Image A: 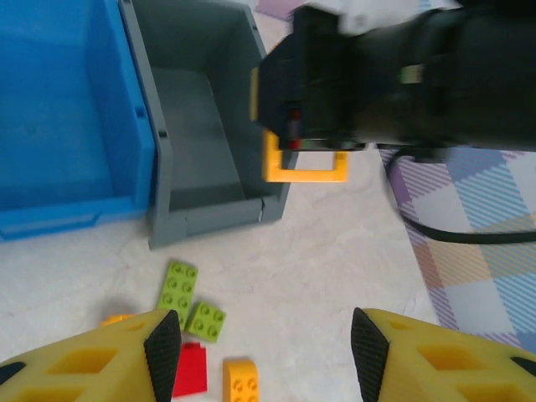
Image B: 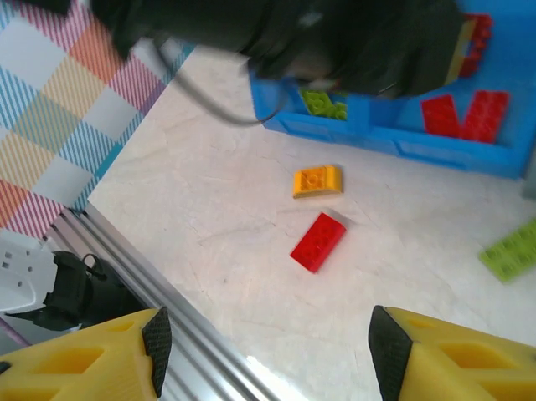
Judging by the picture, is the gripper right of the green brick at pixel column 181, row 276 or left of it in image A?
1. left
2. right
2.
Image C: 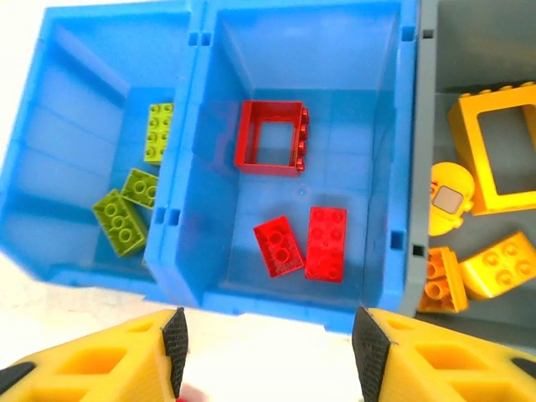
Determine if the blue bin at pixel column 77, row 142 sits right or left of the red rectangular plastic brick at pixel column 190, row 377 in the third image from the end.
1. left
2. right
1.
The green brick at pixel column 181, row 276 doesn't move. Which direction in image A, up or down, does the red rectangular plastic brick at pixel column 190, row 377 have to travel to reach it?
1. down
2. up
2.
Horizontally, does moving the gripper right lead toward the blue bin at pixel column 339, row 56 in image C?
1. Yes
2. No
1.
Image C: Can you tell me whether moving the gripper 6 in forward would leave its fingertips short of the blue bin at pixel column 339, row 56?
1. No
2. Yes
2.
